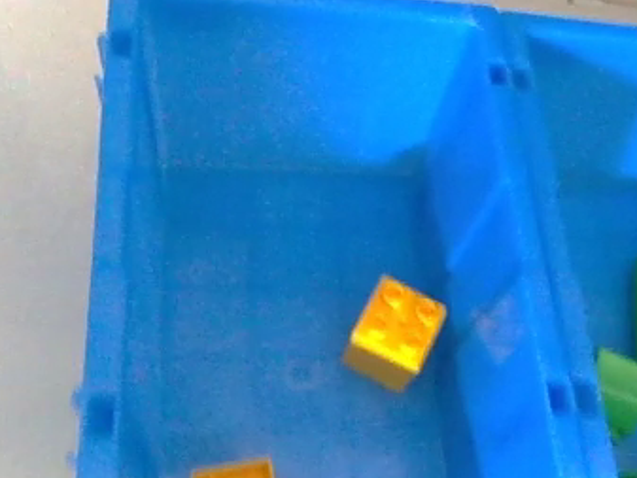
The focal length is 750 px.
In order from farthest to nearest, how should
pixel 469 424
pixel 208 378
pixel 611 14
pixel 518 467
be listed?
pixel 611 14 → pixel 208 378 → pixel 469 424 → pixel 518 467

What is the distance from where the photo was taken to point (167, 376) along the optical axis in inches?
12.99

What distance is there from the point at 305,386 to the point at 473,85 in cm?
15.1

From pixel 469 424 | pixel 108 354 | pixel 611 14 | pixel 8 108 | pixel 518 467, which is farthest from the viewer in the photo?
pixel 611 14

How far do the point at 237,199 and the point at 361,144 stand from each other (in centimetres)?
6.7

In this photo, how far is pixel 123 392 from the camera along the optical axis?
0.23 meters

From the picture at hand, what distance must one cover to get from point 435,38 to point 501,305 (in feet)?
0.38

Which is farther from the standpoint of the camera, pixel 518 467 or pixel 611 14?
pixel 611 14

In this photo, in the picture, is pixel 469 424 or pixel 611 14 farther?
pixel 611 14

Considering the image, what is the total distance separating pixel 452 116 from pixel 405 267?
8.1 cm

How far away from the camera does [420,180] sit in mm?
384

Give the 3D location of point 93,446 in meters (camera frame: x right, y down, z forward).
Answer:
(-0.062, 0.058, 0.213)

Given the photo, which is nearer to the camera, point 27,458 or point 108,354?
point 108,354

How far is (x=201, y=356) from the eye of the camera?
337 millimetres

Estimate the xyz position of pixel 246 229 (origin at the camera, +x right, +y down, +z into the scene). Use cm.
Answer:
(-3.4, -0.4, 37.0)

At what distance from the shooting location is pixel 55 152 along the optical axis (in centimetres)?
38.4

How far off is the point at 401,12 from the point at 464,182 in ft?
0.24

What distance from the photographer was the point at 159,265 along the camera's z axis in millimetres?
337

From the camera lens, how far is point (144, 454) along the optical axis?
10.54 inches

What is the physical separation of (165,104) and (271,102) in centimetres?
4.5

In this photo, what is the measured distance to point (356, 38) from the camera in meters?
0.31

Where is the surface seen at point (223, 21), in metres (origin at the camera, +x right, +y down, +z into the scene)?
(-0.035, -0.083, 0.301)

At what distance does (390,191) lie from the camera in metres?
0.39
